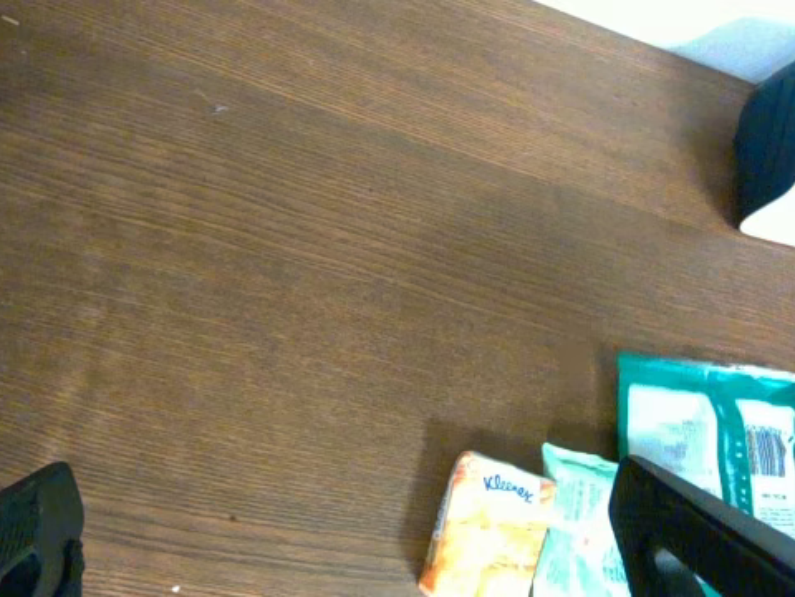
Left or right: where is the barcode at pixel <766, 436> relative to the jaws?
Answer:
Right.
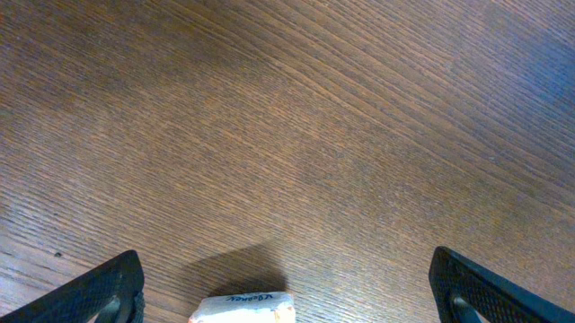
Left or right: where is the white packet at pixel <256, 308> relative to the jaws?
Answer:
Left.
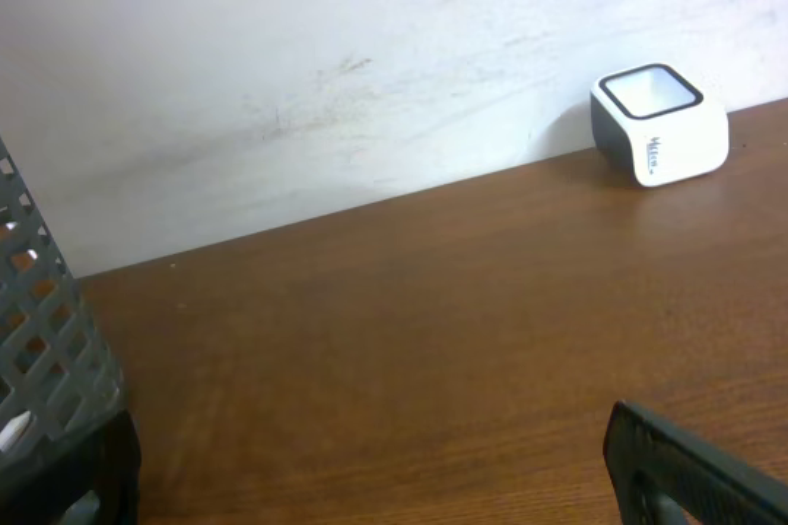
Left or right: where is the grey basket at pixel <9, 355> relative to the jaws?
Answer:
Left.
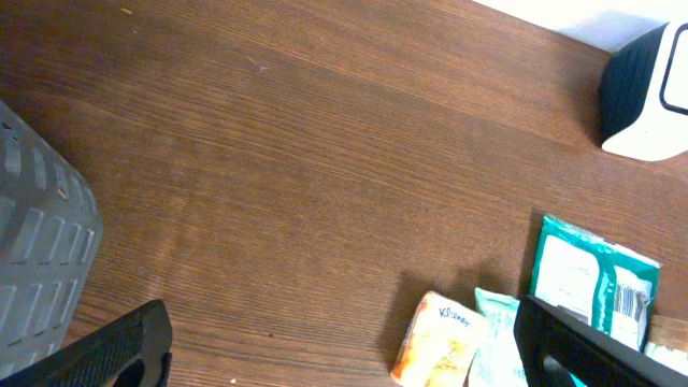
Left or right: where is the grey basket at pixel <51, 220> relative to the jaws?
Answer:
Left.
